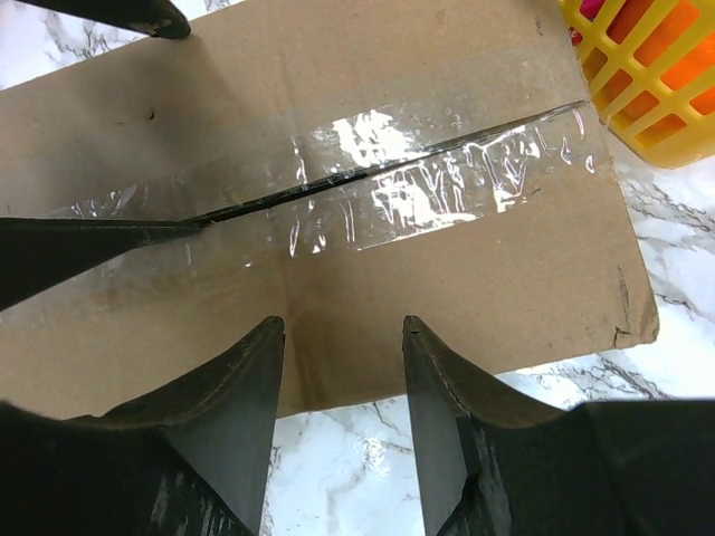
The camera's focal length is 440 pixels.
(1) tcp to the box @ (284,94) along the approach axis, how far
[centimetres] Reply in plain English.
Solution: The approach-axis offset between the TCP and the box @ (284,94) is 7.3 cm.
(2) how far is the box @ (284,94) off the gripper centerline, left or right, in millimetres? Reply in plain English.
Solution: The horizontal offset in the image from the tool tip to the box @ (284,94) is 22 mm to the left.
